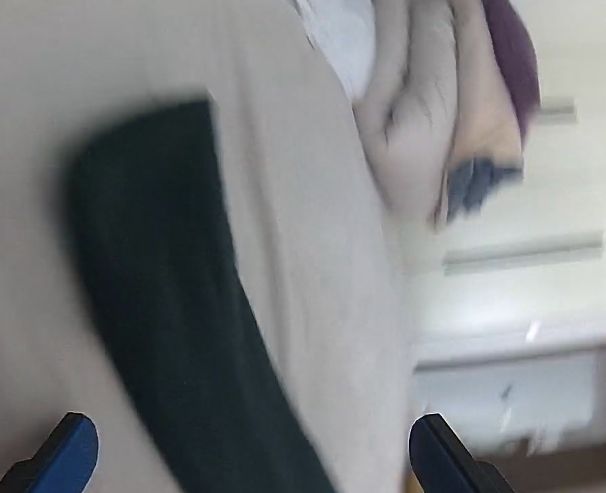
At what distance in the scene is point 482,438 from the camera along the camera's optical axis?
348.5 cm

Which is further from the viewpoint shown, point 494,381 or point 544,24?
point 494,381

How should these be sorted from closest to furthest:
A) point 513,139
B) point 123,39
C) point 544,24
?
1. point 123,39
2. point 513,139
3. point 544,24

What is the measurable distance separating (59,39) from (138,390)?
16.6 cm

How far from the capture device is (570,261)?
227.4 cm

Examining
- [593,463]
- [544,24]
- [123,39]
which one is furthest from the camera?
[593,463]

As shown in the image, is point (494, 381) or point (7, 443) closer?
point (7, 443)

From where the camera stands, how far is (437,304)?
2578 mm

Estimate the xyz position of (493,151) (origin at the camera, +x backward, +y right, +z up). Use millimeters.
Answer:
(-1062, 525, 274)

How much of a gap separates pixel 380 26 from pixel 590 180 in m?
1.936

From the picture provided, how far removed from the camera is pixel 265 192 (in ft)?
1.208

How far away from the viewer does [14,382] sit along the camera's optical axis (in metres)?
0.109

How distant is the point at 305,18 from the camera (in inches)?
29.74

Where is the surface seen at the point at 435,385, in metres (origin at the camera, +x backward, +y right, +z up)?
(-3.528, 1.223, -1.199)

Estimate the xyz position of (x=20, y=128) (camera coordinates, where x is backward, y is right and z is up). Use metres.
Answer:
(-0.130, -0.104, 0.049)

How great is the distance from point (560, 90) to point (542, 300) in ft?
4.473

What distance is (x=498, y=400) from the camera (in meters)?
3.379

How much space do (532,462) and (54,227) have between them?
3.805 meters

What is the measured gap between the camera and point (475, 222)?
247.2 cm

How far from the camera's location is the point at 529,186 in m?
2.351

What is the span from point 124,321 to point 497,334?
10.127ft

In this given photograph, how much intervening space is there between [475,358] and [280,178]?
3439mm
